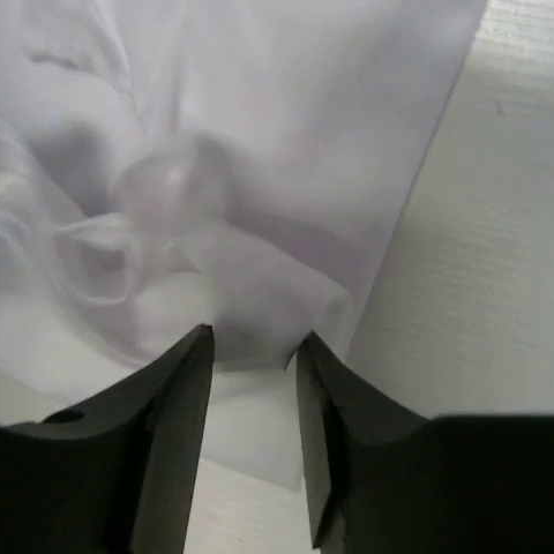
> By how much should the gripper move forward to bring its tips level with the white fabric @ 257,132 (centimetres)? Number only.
7.7
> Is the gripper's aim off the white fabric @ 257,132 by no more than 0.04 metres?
Yes.
